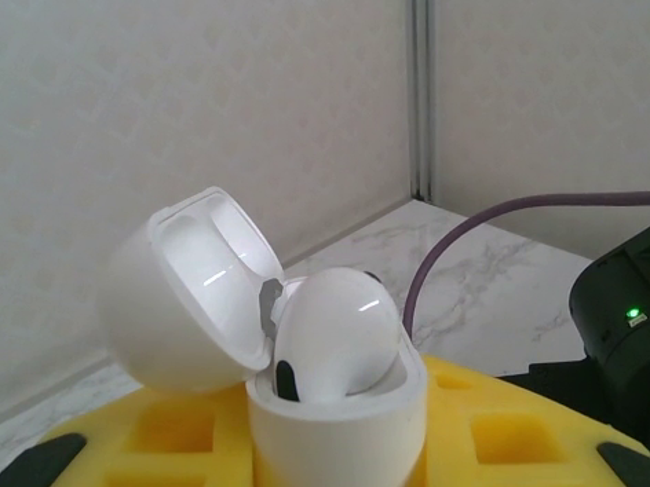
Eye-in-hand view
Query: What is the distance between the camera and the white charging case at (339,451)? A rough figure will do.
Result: The white charging case at (339,451) lies at roughly 55mm from the camera.
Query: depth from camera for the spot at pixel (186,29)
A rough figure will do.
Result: Relative to the camera, the spot at pixel (186,29) sits at a depth of 601mm.
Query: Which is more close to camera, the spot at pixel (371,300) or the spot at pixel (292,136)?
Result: In this photo, of the spot at pixel (371,300) and the spot at pixel (292,136), the one closer to the camera is the spot at pixel (371,300).
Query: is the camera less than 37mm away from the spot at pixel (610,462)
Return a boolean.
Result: false
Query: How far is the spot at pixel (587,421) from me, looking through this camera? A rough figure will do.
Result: The distance between the lens and the spot at pixel (587,421) is 65mm.
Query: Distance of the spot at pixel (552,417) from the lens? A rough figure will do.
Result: Looking through the camera, the spot at pixel (552,417) is about 66mm away.
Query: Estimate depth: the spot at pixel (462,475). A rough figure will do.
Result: From the lens, the spot at pixel (462,475) is about 56mm away.
